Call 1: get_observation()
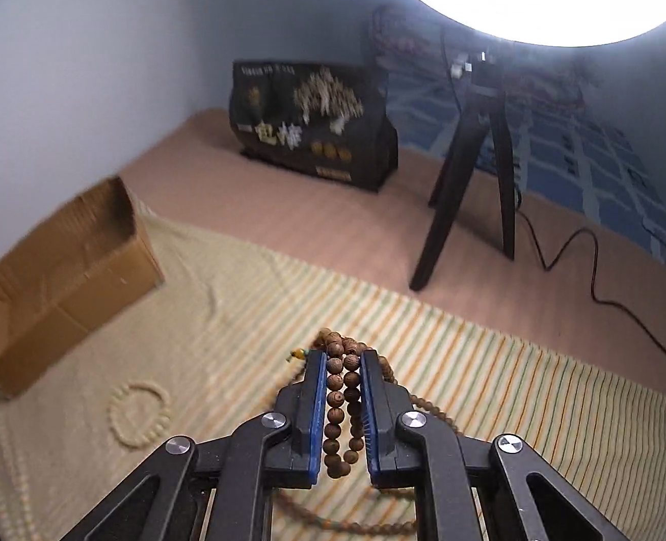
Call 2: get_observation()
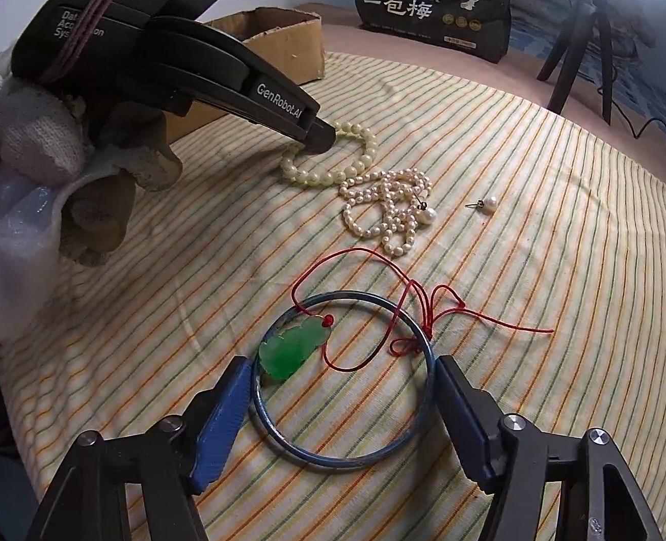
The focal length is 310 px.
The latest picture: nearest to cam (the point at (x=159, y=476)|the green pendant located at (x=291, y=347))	The point at (x=159, y=476).
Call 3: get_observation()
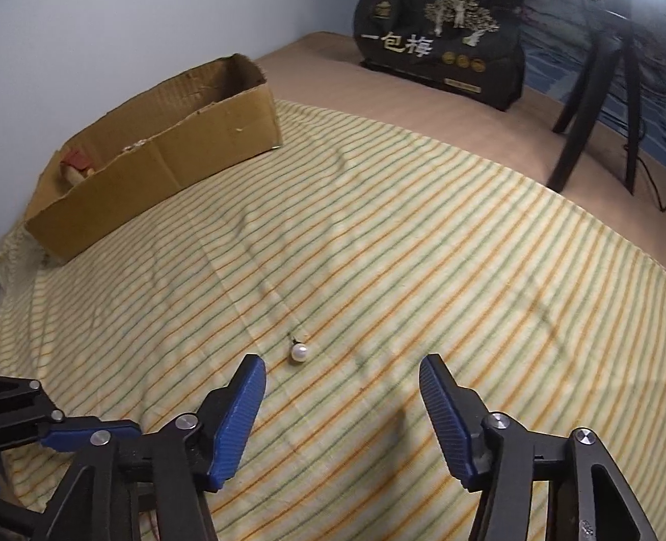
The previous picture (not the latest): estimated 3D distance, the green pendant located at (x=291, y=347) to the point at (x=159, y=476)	2.9 inches.
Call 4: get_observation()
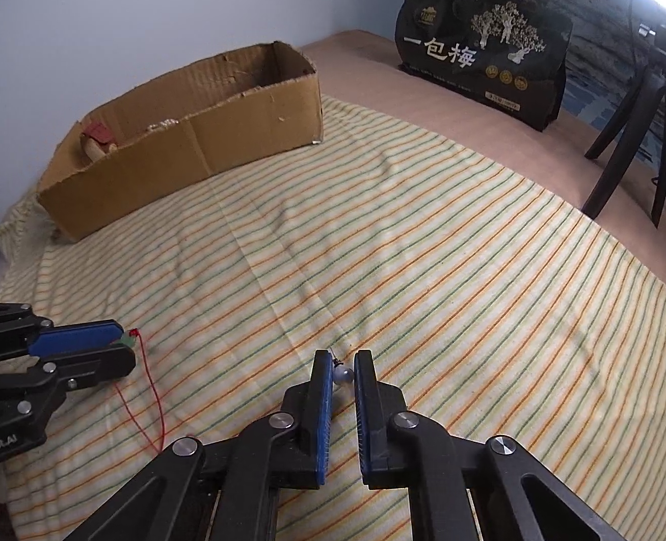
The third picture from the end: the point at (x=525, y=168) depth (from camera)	6.9 inches.
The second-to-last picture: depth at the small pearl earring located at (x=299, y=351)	5.7 inches.
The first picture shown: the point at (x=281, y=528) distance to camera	5.6 inches.
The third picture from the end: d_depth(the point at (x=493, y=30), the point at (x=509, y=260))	5.6 inches.
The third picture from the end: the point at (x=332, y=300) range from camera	5.2 inches.
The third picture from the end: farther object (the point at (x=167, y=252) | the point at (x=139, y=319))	The point at (x=167, y=252).
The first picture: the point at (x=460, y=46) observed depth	27.7 inches.
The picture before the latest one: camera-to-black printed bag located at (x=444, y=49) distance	11.3 inches.
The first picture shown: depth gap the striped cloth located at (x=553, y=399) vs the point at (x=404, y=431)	4.4 inches.
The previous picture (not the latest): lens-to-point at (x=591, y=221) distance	6.8 inches.
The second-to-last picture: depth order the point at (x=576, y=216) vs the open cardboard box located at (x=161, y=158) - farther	The open cardboard box located at (x=161, y=158).
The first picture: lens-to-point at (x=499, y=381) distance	7.9 inches.
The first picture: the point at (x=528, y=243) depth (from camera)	11.9 inches.
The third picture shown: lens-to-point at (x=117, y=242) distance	8.7 inches.
